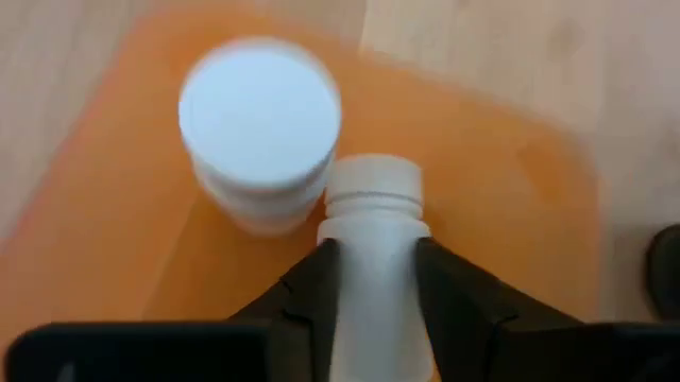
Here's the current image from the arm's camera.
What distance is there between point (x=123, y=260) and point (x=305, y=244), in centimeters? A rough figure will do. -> Roughly 6 cm in a straight line.
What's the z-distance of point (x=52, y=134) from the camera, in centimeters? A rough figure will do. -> 12 cm.
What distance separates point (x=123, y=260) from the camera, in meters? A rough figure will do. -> Estimated at 0.12 m.
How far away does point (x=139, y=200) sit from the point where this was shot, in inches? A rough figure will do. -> Looks like 5 in.
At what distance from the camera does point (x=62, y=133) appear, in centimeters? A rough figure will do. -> 13 cm, roughly.
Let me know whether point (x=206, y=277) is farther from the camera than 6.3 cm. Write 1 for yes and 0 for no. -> 1
